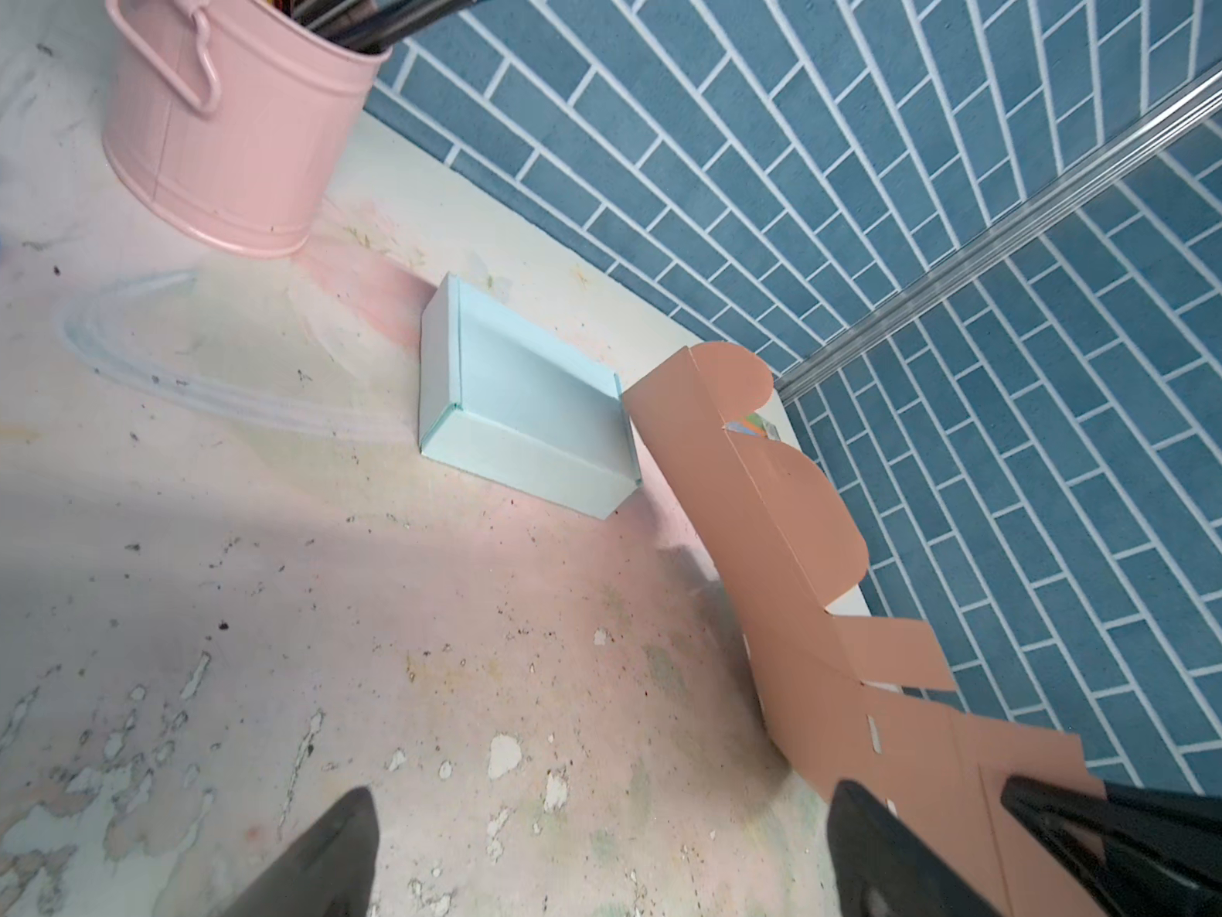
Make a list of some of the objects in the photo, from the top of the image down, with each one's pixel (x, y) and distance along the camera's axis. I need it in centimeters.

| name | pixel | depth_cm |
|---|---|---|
| pink metal bucket | [231, 121] | 23.2 |
| light blue box | [504, 400] | 31.4 |

